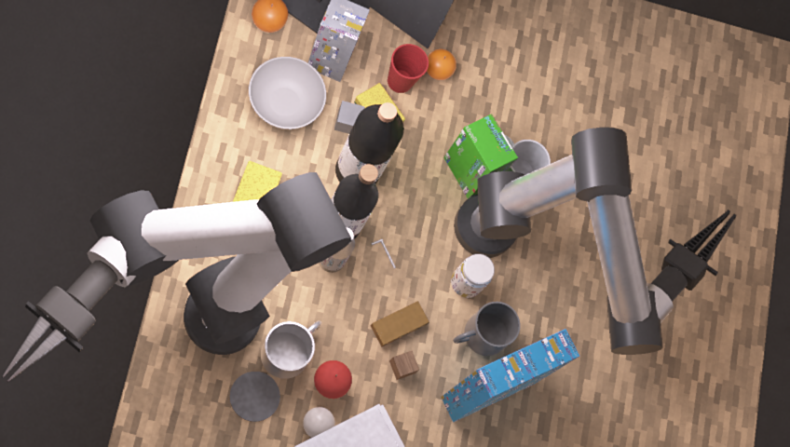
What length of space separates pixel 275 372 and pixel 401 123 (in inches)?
19.79

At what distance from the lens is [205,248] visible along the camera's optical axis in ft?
6.768

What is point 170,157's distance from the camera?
3.338m

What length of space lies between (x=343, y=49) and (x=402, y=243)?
38.4 cm

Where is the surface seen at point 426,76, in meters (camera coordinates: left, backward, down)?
(-0.062, -2.656, -0.293)

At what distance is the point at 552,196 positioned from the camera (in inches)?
91.11

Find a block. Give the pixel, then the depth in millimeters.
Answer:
[404,365], 2433 millimeters

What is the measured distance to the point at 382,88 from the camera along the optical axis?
8.522 feet

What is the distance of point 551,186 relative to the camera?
7.558ft

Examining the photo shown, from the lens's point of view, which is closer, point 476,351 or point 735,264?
point 476,351

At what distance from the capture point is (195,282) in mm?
2272

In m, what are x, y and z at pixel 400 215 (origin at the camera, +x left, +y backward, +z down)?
(-0.010, -2.558, -0.015)

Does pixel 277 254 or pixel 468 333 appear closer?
pixel 277 254

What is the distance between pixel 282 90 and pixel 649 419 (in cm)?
94.7

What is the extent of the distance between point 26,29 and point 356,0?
3.627ft

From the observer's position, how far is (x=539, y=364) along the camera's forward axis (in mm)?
2240

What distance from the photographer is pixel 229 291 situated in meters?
2.206

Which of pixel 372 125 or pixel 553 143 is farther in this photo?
pixel 553 143
